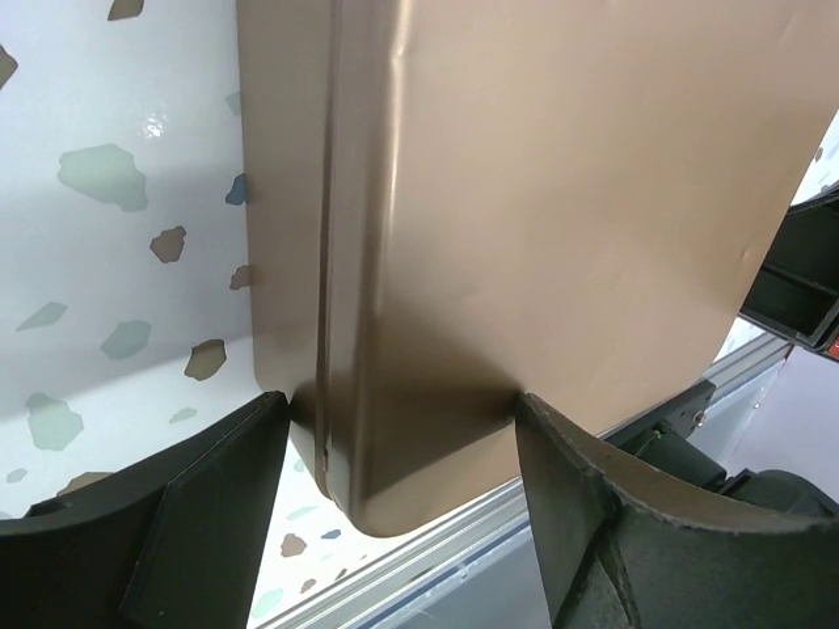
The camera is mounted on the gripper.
<question>How far does the TCP still need to travel forward to reach the level of the tan box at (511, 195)? Roughly is fine. Don't use digits.</question>
<answer>One centimetre.</answer>
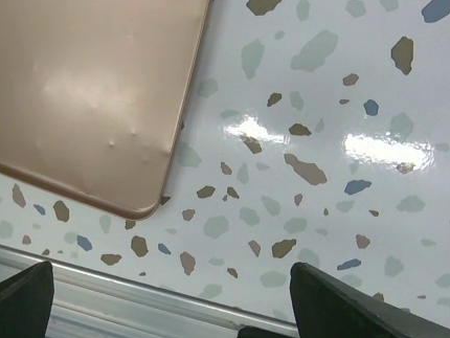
<question>How far does the TCP still need to travel forward to reach the level of the lid at (67, 60)? Roughly is fine. Don't use digits.</question>
<answer>Eighteen centimetres.</answer>
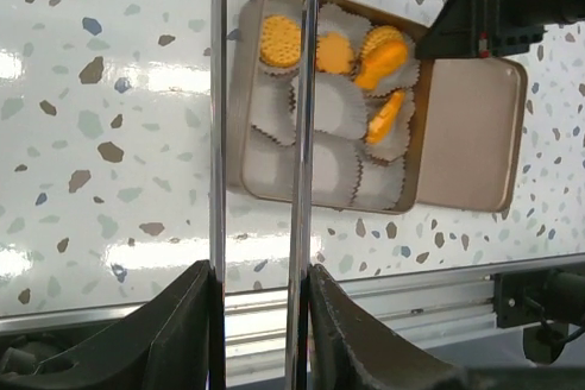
<question>How far does the TCP still need to travel forward to reach the level of the orange cookie at (281, 32)? Roughly is fine. Don't use digits.</question>
<answer>Thirty-one centimetres.</answer>
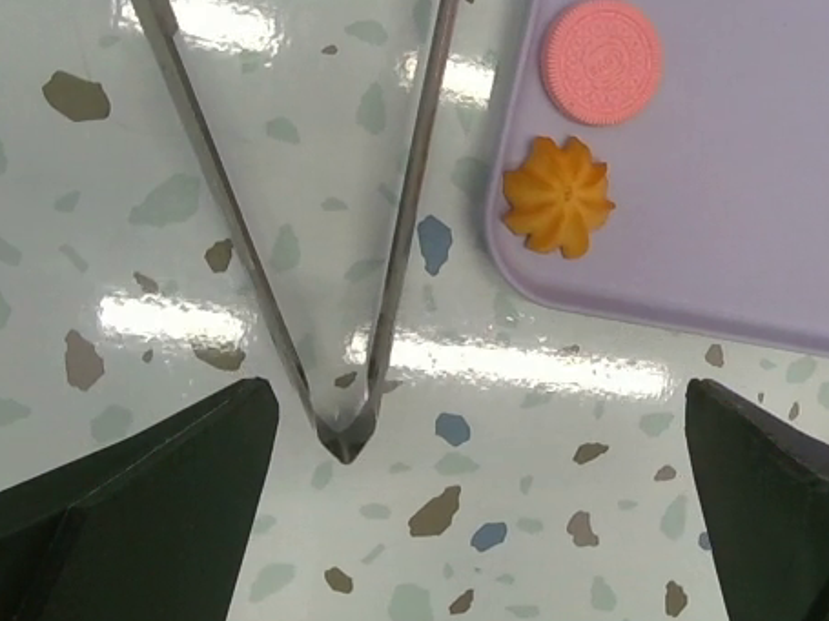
<question>How far does the TCP still need to travel forward to reach the level of the pink cookie? Roughly is fine. Don't use digits.</question>
<answer>Fifteen centimetres.</answer>
